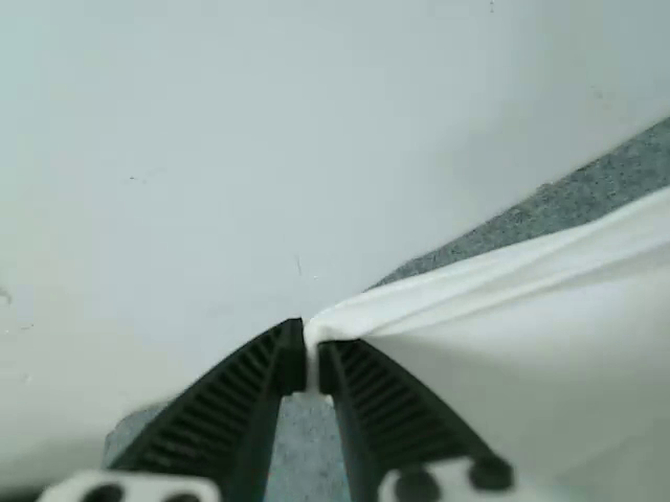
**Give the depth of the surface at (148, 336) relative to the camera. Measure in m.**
0.403 m

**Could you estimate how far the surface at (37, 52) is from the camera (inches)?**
9.5 in

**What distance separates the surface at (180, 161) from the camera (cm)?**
29.2 cm

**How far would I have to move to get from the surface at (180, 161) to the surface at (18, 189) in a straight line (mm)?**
102 mm

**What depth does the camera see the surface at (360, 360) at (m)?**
0.114 m

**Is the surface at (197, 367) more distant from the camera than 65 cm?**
no

